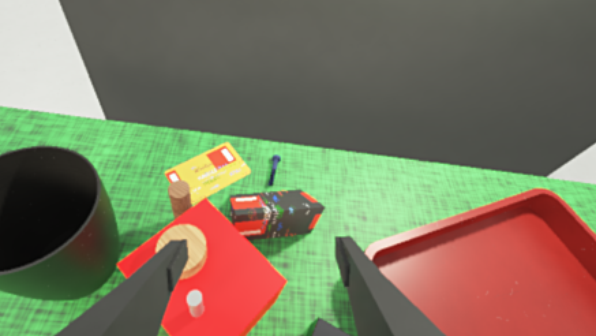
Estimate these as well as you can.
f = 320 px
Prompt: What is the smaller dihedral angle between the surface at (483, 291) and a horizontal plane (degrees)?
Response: 0 deg

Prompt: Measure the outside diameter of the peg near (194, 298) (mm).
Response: 9 mm

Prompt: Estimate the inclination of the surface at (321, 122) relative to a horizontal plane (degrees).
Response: 90 deg

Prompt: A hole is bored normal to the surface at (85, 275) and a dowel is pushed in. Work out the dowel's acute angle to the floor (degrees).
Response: 6 deg

